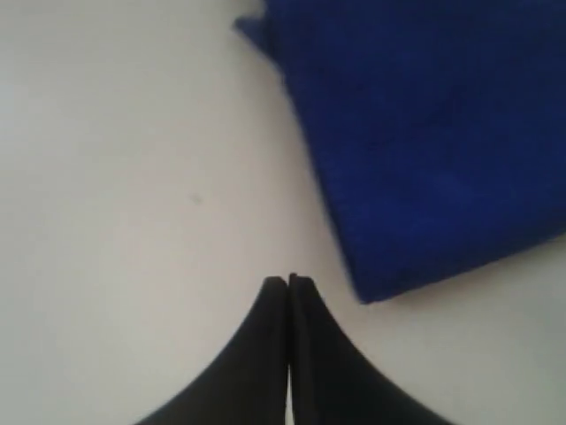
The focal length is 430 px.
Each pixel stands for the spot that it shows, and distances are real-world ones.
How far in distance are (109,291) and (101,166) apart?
0.060 m

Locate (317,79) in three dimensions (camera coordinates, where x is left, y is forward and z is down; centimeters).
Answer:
(-1.5, 18.8, -4.9)

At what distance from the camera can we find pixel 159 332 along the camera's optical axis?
0.681ft

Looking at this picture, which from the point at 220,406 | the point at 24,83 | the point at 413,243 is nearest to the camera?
the point at 220,406

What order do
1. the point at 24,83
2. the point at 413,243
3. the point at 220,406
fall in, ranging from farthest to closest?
the point at 24,83
the point at 413,243
the point at 220,406

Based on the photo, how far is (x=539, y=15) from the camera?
0.179m

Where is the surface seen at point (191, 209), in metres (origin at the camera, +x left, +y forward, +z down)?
(0.043, 0.207, 0.008)

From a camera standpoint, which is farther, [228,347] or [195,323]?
[195,323]

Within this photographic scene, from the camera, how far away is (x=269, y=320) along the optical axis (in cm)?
9.1

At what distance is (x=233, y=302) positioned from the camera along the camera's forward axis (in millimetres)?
206

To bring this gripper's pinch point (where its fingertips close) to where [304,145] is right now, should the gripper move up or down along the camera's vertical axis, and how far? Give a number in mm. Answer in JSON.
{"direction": "up", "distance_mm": 54}

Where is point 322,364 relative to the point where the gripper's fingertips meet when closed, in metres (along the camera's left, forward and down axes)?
(-0.005, -0.044, -0.002)

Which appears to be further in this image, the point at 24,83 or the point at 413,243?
the point at 24,83

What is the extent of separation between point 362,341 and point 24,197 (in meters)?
0.175

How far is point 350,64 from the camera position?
187 mm

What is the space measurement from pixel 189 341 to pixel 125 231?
60 millimetres

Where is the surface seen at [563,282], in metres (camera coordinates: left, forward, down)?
(-0.127, 0.198, 0.040)

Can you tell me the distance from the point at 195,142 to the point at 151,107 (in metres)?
0.027

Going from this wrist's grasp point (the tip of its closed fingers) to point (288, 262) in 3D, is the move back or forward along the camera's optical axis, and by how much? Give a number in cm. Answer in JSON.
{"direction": "forward", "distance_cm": 8.5}

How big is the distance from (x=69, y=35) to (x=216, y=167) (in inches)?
3.74

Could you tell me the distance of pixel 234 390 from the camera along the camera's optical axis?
0.068 m

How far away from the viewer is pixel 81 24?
211 mm

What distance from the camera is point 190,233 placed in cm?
20.7

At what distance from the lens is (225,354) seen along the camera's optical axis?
0.259 feet

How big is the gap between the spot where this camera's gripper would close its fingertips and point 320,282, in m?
0.086

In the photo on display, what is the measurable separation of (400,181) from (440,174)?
0.67 inches

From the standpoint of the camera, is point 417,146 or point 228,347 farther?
point 417,146
